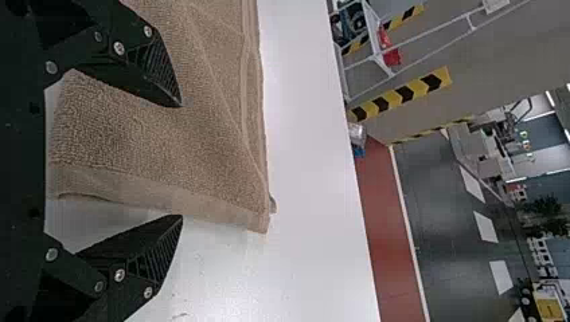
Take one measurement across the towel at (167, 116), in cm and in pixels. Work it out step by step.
Real size ≈ 16.6 cm
Edges: (54, 116), (262, 116)
Apparent size = 262 − 54 = 208 px
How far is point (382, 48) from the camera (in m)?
2.03
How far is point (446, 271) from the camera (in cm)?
328.0
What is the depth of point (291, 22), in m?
0.44
